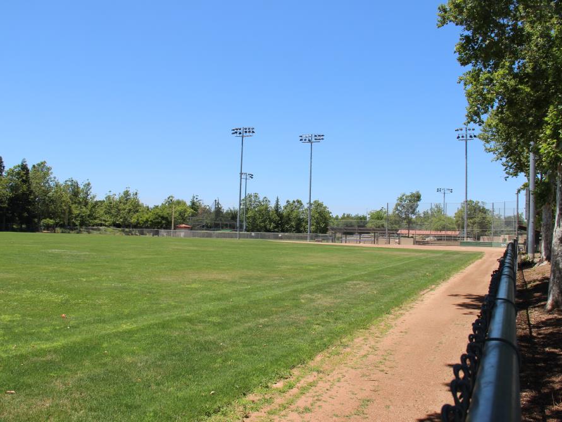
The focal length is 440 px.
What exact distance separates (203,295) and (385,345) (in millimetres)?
5858

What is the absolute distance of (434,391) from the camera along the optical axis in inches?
222

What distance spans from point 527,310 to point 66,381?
10153 millimetres

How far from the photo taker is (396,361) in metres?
7.00

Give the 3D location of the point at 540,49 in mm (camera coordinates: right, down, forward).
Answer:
(7119, -4428, 12101)

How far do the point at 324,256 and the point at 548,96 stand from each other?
19.9 meters

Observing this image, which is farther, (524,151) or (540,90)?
(524,151)

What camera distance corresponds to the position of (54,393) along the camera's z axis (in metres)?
5.11

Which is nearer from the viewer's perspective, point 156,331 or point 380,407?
point 380,407

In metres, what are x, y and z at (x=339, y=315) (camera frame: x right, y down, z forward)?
(1.35, 2.41, 10.26)

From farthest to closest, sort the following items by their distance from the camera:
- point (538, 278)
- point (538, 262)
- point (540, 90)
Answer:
1. point (538, 262)
2. point (538, 278)
3. point (540, 90)

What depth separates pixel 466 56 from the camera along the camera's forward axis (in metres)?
11.7

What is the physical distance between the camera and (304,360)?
681 centimetres

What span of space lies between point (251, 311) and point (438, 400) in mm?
5475

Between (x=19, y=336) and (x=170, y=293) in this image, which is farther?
(x=170, y=293)

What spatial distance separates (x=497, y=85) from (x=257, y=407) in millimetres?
12050

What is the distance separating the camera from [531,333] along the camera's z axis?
8.21m

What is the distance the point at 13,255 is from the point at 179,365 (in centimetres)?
2123

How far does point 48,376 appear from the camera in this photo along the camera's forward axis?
5.66 meters

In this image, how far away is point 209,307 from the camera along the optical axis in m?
10.4

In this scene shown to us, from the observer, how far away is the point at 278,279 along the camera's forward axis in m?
16.3

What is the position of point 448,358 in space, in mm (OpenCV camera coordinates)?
(2690, 2375, 7110)

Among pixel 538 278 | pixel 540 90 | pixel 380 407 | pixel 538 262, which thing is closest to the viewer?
pixel 380 407
